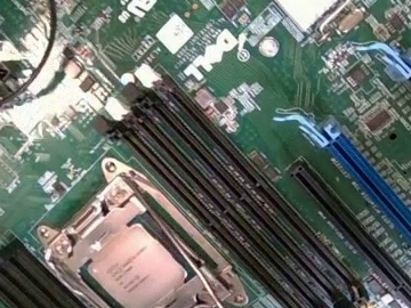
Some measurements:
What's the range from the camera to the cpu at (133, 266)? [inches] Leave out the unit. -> 9.0
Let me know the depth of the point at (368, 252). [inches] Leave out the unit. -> 8.1
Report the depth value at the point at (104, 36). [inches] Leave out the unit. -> 8.4
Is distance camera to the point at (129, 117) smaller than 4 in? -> nope
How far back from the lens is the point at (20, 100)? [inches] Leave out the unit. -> 8.9
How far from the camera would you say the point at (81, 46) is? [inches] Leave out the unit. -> 8.5
